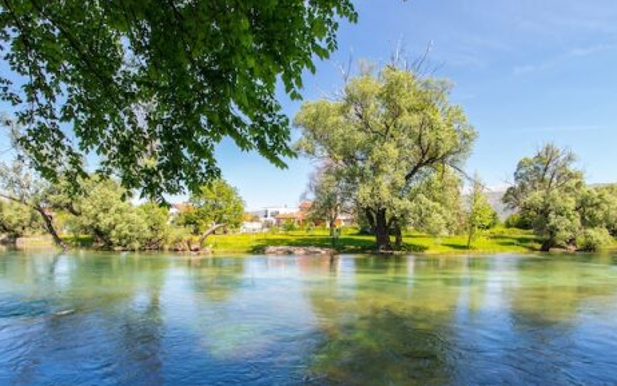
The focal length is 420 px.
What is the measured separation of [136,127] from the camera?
9.58 meters

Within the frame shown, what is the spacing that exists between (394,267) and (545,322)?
57.2ft

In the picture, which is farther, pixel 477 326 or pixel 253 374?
pixel 477 326

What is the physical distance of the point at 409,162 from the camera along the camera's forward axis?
139ft

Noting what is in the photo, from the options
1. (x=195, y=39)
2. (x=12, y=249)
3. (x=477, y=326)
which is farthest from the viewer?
(x=12, y=249)

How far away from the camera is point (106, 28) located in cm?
935

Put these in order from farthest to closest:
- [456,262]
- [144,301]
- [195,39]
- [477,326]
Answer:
[456,262] → [144,301] → [477,326] → [195,39]

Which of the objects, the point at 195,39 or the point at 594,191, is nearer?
the point at 195,39

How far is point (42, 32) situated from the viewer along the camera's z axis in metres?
8.70

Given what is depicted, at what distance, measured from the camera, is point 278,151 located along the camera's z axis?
8.27m

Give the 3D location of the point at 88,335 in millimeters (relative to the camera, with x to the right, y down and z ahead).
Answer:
(-5706, 3721, 10626)

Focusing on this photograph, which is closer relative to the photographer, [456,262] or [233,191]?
[456,262]

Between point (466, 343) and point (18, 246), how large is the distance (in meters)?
62.0

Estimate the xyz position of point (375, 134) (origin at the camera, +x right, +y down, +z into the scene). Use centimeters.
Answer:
(684, -587, 4283)

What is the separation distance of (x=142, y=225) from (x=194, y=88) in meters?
42.0

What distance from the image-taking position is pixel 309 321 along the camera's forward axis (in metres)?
12.7

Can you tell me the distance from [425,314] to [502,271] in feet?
57.6

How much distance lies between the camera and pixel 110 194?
47762 mm

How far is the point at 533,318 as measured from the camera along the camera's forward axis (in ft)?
43.0

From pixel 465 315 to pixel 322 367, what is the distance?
718 centimetres

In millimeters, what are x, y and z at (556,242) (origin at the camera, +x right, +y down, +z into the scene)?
(31948, 6437, 53549)

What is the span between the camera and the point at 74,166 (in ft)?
31.3

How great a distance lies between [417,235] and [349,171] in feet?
87.7
